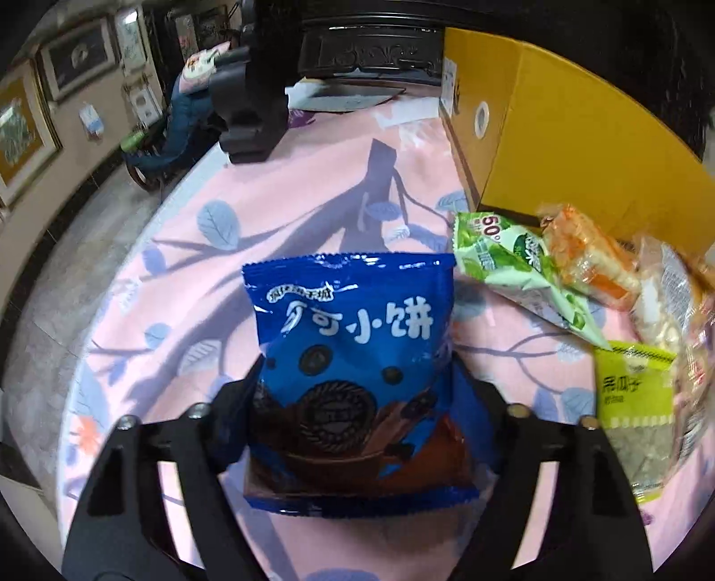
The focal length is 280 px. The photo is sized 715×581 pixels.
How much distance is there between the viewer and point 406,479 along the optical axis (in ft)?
0.26

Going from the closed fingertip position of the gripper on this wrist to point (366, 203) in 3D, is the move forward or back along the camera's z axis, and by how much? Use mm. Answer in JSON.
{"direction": "forward", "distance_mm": 48}

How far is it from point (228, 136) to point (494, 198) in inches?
8.97

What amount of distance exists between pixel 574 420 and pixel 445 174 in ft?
0.65

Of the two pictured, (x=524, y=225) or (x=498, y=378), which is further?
(x=524, y=225)

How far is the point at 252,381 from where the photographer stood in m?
0.09

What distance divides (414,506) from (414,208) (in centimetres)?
17.0

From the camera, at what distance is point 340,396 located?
0.08 m

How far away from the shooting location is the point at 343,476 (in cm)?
7.7

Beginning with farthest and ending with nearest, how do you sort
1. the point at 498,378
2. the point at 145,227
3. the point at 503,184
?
the point at 145,227 → the point at 503,184 → the point at 498,378

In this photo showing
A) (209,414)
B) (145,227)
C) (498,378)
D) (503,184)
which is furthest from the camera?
(145,227)

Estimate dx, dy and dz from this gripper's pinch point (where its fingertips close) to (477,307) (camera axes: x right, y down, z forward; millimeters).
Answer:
(65, -22, 6)

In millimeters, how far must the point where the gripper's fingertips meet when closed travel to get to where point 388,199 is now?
108

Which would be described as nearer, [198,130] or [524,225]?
[524,225]

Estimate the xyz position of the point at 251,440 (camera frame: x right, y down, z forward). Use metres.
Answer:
(-0.037, 0.055, 0.079)

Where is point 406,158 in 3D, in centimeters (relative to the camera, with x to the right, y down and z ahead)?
(4.1, -10.5, 21.1)

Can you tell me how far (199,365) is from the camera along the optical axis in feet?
0.38

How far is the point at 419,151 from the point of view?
0.22 m

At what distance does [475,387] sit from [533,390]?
57 mm

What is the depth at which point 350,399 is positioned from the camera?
84 millimetres

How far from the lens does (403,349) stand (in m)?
0.09

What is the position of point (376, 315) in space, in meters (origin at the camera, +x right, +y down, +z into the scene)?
(0.006, 0.011, 0.093)

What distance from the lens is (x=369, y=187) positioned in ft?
0.61

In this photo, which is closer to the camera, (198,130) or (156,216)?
(156,216)

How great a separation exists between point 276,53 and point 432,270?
278 mm

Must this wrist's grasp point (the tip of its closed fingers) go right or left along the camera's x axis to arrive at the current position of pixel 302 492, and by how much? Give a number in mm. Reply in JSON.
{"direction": "left", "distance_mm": 19}

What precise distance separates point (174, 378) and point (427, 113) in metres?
0.34
